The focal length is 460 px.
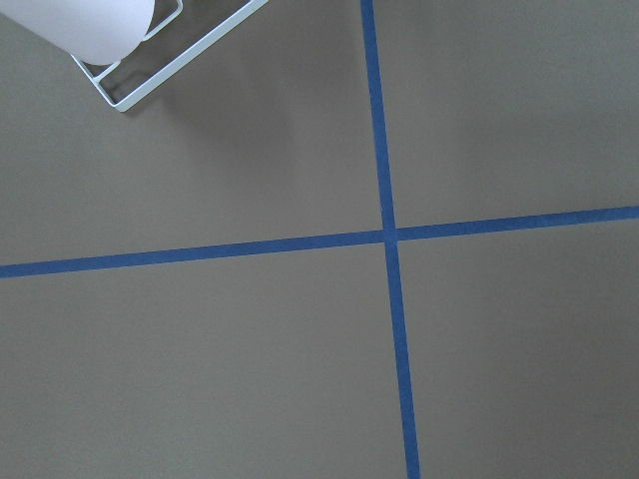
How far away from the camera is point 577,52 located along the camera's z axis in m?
0.36

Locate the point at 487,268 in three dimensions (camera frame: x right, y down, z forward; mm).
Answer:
(128, 20, 355)

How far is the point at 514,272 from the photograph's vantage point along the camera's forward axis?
0.35 meters

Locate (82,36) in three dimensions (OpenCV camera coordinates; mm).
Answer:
(-133, -116, 259)

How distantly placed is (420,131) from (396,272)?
0.365 ft

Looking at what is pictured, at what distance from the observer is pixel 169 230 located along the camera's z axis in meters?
0.36

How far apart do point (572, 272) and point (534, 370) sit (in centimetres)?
8.0

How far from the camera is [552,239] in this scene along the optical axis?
0.35m

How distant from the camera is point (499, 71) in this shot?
35.9cm

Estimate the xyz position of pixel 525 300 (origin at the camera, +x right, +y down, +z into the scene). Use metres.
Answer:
(0.156, 0.045, 0.353)

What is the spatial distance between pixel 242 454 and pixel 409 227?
0.22 metres

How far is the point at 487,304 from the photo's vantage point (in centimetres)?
35.4

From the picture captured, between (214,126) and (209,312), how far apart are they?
146mm

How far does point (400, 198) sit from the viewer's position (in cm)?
35.9

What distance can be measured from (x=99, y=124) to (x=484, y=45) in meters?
0.31

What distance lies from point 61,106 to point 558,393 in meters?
0.45

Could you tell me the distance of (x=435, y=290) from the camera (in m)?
0.36

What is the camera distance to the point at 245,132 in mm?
364
